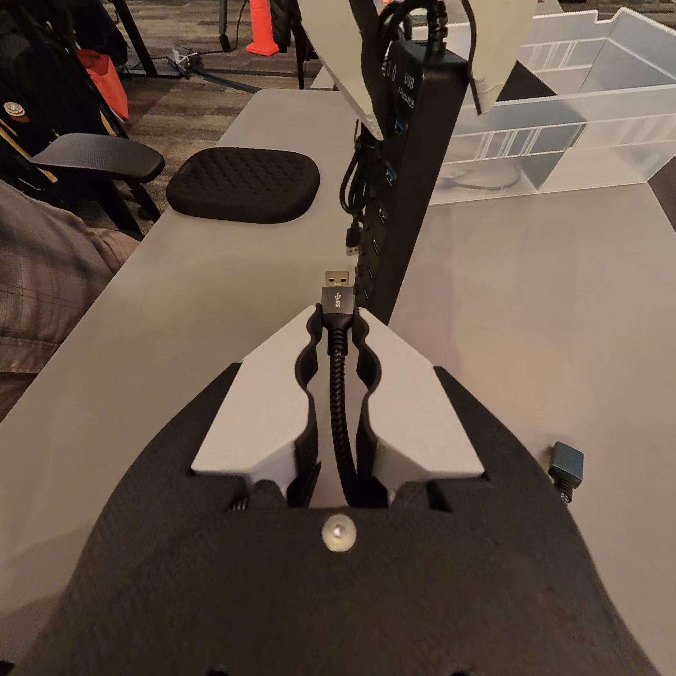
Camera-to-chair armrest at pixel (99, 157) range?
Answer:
470 millimetres
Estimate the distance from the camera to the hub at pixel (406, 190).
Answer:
146 millimetres
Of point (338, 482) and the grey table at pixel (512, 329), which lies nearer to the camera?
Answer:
Point (338, 482)
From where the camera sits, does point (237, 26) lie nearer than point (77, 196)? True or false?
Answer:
False
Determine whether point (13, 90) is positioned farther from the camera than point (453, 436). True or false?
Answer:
True
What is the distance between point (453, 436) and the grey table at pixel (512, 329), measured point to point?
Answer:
221 millimetres
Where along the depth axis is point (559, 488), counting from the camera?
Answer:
174 millimetres
